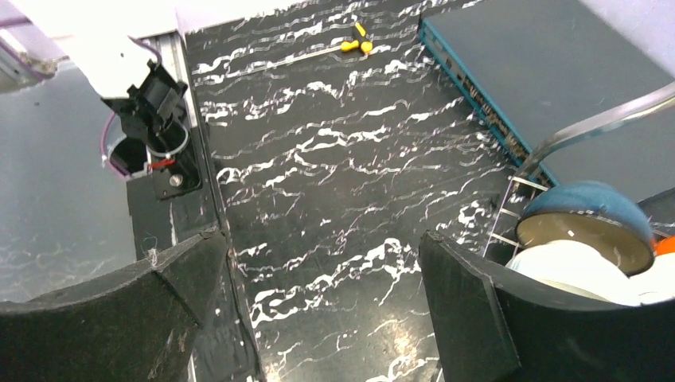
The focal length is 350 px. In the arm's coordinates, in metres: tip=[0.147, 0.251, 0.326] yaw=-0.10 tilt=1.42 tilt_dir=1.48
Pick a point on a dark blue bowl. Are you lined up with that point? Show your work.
Dark blue bowl: at (582, 211)
Where the gripper would land if lowered straight down: (342, 343)
Gap right in the image ≈ 0.234 m
Gap up in the image ≈ 0.088 m
Image right, in the arm's axes = (cos(yaw), sin(yaw)) = (cos(-0.10), sin(-0.10)) = (0.995, -0.100)
Image up, in the arm's axes = (-sin(yaw), cos(yaw)) = (0.100, 0.995)
Move = gap right × image right + gap up × image up = 0.234 × (0.995, -0.100) + 0.088 × (0.100, 0.995) = (0.242, 0.064) m
Target = tip + move = (0.147, 0.251) + (0.242, 0.064) = (0.389, 0.315) m
Distance to move = √(0.242² + 0.064²) = 0.250 m
Lined up (within 0.02 m)? 0.250 ≥ 0.02, so no
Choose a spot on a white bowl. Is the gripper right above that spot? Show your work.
White bowl: at (563, 263)
Where the gripper would land if lowered straight down: (342, 343)
Gap right in the image ≈ 0.209 m
Gap up in the image ≈ 0.043 m
Image right, in the arm's axes = (cos(yaw), sin(yaw)) = (cos(-0.10), sin(-0.10)) = (0.995, -0.100)
Image up, in the arm's axes = (-sin(yaw), cos(yaw)) = (0.100, 0.995)
Move = gap right × image right + gap up × image up = 0.209 × (0.995, -0.100) + 0.043 × (0.100, 0.995) = (0.212, 0.022) m
Target = tip + move = (0.147, 0.251) + (0.212, 0.022) = (0.359, 0.273) m
Distance to move = √(0.212² + 0.022²) = 0.213 m
Lined up (within 0.02 m)? 0.213 ≥ 0.02, so no
